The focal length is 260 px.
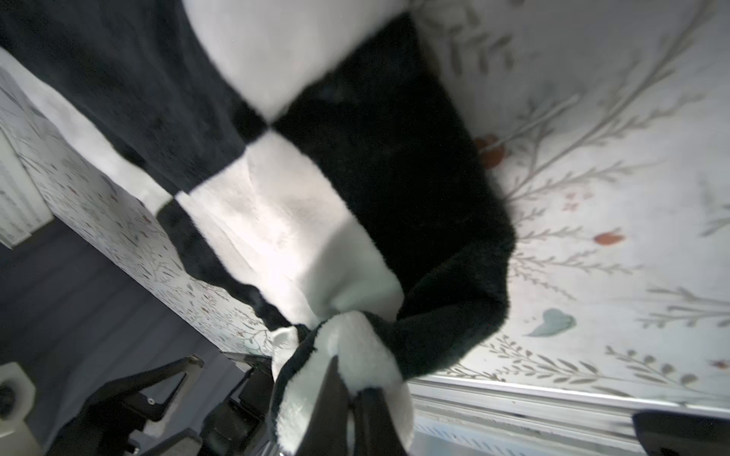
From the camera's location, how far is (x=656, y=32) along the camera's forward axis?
6.1 cm

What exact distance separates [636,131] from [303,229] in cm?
12.3

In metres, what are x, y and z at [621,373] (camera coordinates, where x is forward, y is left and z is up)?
(0.127, -0.131, -0.069)

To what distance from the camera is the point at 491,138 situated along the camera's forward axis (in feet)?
0.286

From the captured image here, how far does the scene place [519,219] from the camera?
0.337 feet

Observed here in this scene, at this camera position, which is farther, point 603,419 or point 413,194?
point 603,419

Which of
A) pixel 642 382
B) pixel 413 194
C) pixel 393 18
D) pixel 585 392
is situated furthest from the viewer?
pixel 585 392

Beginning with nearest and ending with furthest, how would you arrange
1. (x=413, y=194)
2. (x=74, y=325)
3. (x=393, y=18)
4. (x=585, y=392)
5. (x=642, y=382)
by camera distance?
1. (x=393, y=18)
2. (x=413, y=194)
3. (x=642, y=382)
4. (x=585, y=392)
5. (x=74, y=325)

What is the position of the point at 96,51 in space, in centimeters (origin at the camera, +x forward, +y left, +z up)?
(11.3, 11.5, 7.2)

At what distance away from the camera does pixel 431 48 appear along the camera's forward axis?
78mm

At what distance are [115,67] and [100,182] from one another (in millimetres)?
246

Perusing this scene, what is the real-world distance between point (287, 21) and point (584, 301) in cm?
15.4

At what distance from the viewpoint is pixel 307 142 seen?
98mm

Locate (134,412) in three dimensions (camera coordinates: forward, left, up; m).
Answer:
(0.227, 0.197, -0.156)

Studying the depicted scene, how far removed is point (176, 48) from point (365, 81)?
7.2cm

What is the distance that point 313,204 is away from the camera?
4.64 inches

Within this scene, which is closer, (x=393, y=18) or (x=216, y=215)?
(x=393, y=18)

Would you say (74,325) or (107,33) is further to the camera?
(74,325)

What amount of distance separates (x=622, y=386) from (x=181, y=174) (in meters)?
0.256

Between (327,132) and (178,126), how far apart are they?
3.15 inches

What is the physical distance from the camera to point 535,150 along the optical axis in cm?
8.5

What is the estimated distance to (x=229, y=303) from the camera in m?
0.353

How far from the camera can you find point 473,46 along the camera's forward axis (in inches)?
2.93
